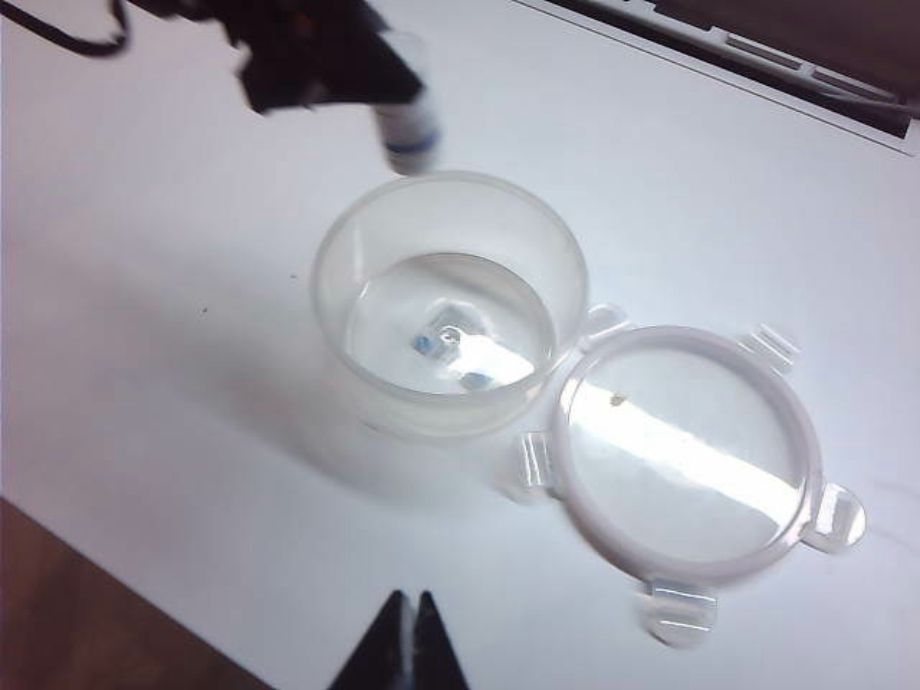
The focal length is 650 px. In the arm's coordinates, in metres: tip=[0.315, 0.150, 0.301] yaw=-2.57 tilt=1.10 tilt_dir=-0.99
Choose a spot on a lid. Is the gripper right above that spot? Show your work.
Lid: pixel (689, 450)
Spot straight below the gripper: below the image
Offset right in the image ~ 0.138 m
Offset up in the image ~ 0.135 m
Image right, in the arm's axes = (cos(yaw), sin(yaw)) = (cos(-2.57), sin(-2.57)) = (-0.841, -0.541)
Image up, in the arm's axes = (-sin(yaw), cos(yaw)) = (0.541, -0.841)
Move = offset right * image right + offset up * image up = 0.138 * (-0.841, -0.541) + 0.135 * (0.541, -0.841) = (-0.043, -0.188) m
Goal = tip + move = (0.315, 0.150) + (-0.043, -0.188) = (0.272, -0.038) m
Distance to move = sqrt((-0.043)**2 + (-0.188)**2) = 0.193 m
Lined up (within 0.02 m)? 0.193 >= 0.02, so no
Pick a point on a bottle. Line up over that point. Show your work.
Bottle: pixel (410, 137)
Spot straight below the gripper: below the image
Offset right in the image ~ -0.025 m
Offset up in the image ~ 0.225 m
Image right, in the arm's axes = (cos(yaw), sin(yaw)) = (cos(-2.57), sin(-2.57)) = (-0.841, -0.541)
Image up, in the arm's axes = (-sin(yaw), cos(yaw)) = (0.541, -0.841)
Move = offset right * image right + offset up * image up = -0.025 * (-0.841, -0.541) + 0.225 * (0.541, -0.841) = (0.143, -0.176) m
Goal = tip + move = (0.315, 0.150) + (0.143, -0.176) = (0.458, -0.026) m
Distance to move = sqrt(0.143**2 + (-0.176)**2) = 0.227 m
Lined up to begin with (within 0.02 m)? 0.227 >= 0.02, so no
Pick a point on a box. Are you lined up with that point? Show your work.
Box: pixel (449, 302)
Spot straight below the gripper: below the image
Offset right in the image ~ -0.011 m
Offset up in the image ~ 0.236 m
Image right, in the arm's axes = (cos(yaw), sin(yaw)) = (cos(-2.57), sin(-2.57)) = (-0.841, -0.541)
Image up, in the arm's axes = (-sin(yaw), cos(yaw)) = (0.541, -0.841)
Move = offset right * image right + offset up * image up = -0.011 * (-0.841, -0.541) + 0.236 * (0.541, -0.841) = (0.137, -0.193) m
Goal = tip + move = (0.315, 0.150) + (0.137, -0.193) = (0.452, -0.043) m
Distance to move = sqrt(0.137**2 + (-0.193)**2) = 0.237 m
Lined up (within 0.02 m)? 0.237 >= 0.02, so no
